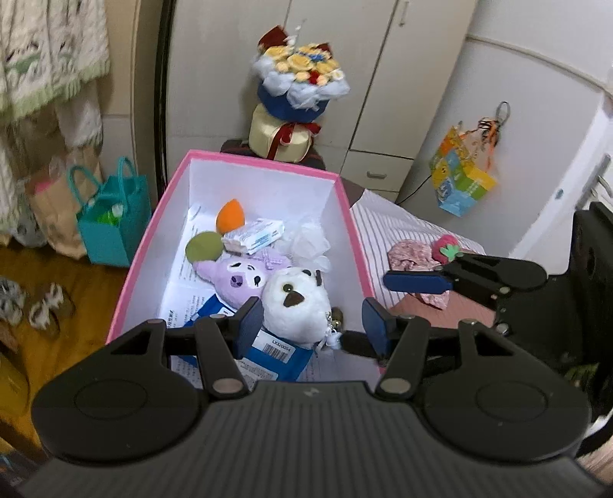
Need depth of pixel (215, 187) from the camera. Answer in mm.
From the viewpoint of this photo, pixel (215, 187) is 369 mm away.
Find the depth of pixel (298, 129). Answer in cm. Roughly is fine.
From where the picture was taken, pixel (298, 129) is about 78 cm away.
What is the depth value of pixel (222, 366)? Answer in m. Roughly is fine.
Looking through the camera, pixel (222, 366) is about 0.07 m away.
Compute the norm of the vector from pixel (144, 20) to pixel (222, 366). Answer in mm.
The actual distance between pixel (144, 20) and pixel (222, 366) is close to 1136 mm.
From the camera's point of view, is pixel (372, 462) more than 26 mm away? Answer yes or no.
Yes
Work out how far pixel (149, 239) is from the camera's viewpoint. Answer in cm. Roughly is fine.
Measured from the camera, pixel (149, 239) is 23 cm away.
